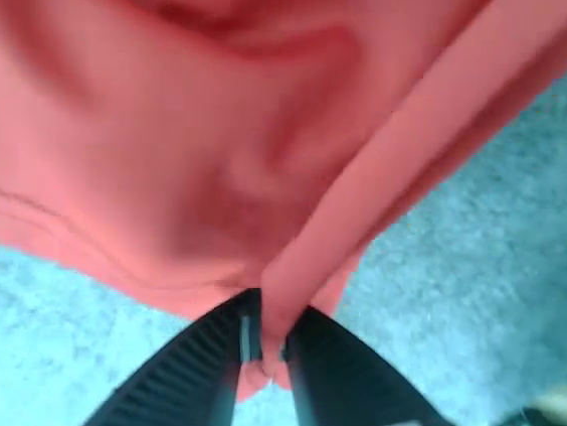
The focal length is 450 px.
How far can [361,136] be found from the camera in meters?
0.120

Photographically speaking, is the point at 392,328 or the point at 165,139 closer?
the point at 165,139

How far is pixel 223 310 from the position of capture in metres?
0.118

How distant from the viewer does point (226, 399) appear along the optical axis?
3.87 inches

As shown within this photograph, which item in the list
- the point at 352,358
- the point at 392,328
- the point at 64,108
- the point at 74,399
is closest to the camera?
the point at 352,358

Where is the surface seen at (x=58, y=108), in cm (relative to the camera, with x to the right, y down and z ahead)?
(-5.9, -2.8, 12.2)

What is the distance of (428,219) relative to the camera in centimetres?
13.6

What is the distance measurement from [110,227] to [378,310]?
8.7 centimetres

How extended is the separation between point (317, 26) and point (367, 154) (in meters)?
0.034

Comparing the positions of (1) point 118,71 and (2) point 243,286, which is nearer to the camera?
(1) point 118,71

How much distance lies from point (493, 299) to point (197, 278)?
9.2 centimetres

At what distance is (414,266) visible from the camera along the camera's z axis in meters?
0.141

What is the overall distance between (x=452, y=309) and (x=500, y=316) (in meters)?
0.015

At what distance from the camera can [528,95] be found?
0.115m

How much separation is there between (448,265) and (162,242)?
87 millimetres

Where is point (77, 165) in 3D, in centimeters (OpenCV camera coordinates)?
(-5.7, -1.3, 12.8)

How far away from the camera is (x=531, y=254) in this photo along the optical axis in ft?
0.448

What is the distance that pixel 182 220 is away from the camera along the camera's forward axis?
5.19 inches

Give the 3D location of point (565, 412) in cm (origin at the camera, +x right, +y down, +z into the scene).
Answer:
(9.3, 6.6, 14.6)

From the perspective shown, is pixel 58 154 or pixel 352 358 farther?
pixel 58 154

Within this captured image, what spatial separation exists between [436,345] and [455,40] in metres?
0.093

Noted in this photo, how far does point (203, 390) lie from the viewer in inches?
3.62

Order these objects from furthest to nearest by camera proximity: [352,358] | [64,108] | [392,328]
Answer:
1. [392,328]
2. [64,108]
3. [352,358]
